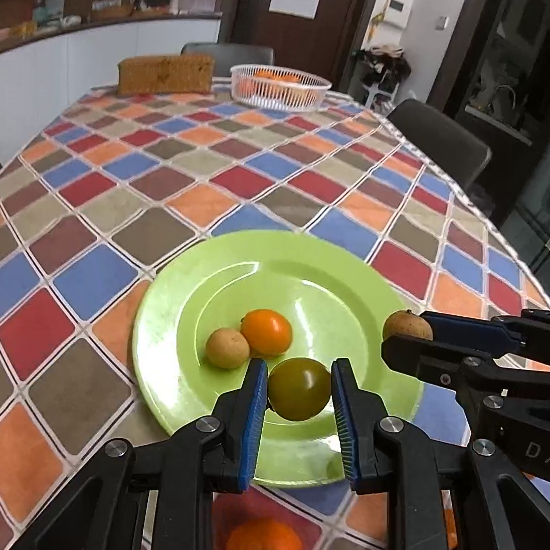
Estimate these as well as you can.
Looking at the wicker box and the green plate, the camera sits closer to the green plate.
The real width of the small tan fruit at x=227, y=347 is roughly 30 mm.
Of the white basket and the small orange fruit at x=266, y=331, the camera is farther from the white basket.
